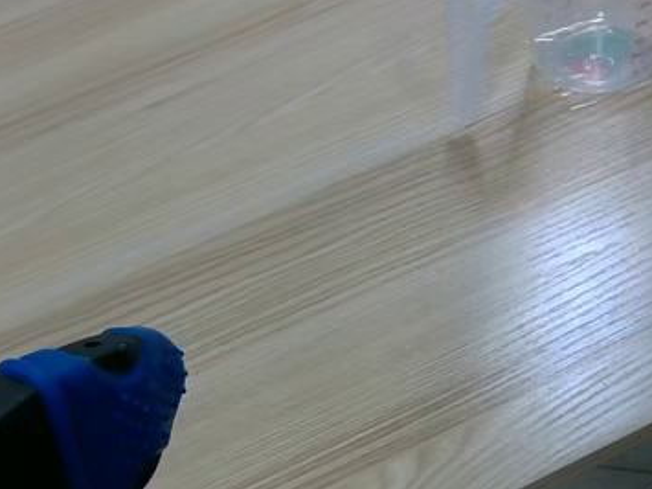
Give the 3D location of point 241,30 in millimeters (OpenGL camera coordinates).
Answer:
(-56, 145, -525)

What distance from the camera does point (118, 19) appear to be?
576 mm

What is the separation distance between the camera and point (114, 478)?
96mm

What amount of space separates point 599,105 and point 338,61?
168 mm

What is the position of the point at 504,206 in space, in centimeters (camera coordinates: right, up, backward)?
(9.0, 1.9, -36.2)

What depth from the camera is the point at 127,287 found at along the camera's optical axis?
0.396 metres

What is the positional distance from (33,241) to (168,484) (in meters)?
0.191

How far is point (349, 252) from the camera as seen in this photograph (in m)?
0.370

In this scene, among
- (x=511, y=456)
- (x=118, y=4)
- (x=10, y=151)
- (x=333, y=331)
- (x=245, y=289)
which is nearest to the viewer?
(x=511, y=456)

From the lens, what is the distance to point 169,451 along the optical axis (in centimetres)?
32.4

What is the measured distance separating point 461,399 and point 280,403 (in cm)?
8.2

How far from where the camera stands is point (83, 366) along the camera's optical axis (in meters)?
0.090

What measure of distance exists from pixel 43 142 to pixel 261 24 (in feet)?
0.539

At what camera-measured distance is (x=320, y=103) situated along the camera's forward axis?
45.1cm

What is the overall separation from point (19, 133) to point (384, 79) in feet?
0.811

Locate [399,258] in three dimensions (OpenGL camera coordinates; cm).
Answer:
(3.7, -0.7, -35.9)

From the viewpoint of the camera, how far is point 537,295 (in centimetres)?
32.3

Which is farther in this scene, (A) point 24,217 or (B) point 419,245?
(A) point 24,217

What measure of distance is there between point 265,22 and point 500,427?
1.134 feet

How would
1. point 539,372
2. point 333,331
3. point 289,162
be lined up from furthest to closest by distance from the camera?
point 289,162, point 333,331, point 539,372

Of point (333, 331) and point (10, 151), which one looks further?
point (10, 151)

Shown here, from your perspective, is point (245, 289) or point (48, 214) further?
point (48, 214)

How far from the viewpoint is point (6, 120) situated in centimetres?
52.7
